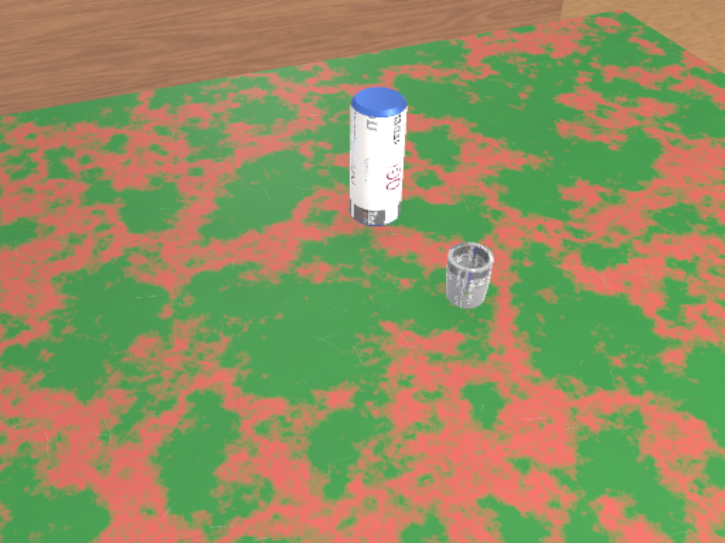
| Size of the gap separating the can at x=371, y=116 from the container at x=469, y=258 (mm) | 103 |
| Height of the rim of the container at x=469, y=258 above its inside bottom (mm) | 45 |
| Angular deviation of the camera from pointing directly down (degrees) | 49 |
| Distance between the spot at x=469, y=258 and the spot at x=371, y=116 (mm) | 158 |
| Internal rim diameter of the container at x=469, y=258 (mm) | 33 |
